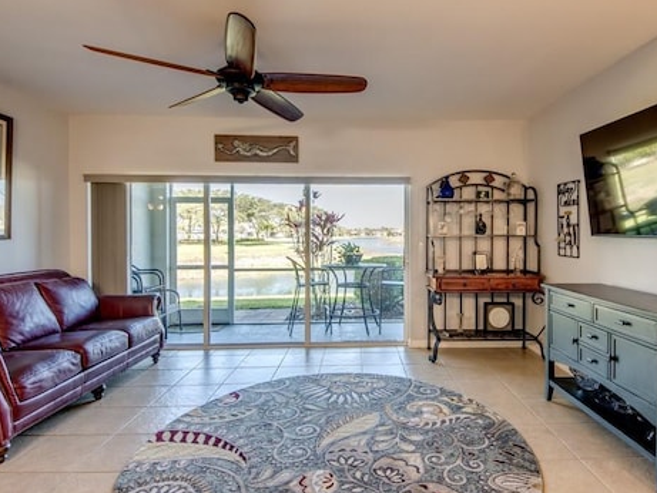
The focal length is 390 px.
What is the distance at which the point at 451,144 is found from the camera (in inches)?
178

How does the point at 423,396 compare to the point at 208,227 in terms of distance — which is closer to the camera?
the point at 423,396

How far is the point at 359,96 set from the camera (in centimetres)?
377

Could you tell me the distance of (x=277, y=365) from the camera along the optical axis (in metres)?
4.16

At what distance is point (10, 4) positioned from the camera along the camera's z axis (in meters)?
2.53

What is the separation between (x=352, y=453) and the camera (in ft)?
7.97

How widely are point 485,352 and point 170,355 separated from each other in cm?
358

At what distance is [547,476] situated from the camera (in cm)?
210

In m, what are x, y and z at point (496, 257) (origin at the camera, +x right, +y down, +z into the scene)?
(2.03, 0.13, 4.51)

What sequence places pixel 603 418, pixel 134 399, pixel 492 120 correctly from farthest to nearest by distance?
pixel 492 120 > pixel 134 399 > pixel 603 418

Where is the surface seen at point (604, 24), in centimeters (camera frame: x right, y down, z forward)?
(175, -140, 229)

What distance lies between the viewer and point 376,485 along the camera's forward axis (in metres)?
2.12

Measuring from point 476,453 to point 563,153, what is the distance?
9.63ft

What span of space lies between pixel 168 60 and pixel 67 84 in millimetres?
1312

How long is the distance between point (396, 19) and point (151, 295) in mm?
3559

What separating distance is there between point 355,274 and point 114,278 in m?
2.82

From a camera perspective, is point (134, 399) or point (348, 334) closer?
point (134, 399)

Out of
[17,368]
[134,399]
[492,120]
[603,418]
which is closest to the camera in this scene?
[603,418]

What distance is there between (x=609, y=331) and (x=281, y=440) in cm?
220

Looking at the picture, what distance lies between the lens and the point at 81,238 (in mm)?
4878

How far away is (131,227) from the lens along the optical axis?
4.98m

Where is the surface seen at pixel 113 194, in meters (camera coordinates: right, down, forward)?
(-2.46, -0.61, 4.92)
